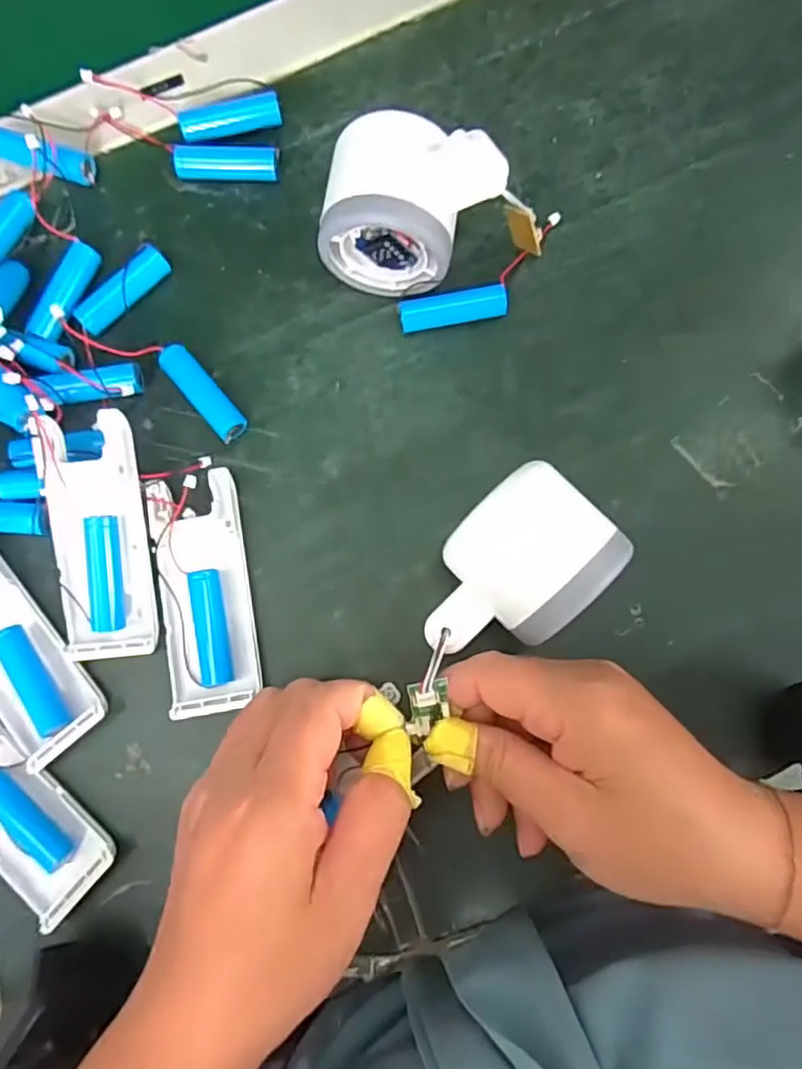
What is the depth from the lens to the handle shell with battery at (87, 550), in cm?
27.4
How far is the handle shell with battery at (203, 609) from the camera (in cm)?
28.2
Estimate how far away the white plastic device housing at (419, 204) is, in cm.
28.2
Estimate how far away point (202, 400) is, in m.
0.291
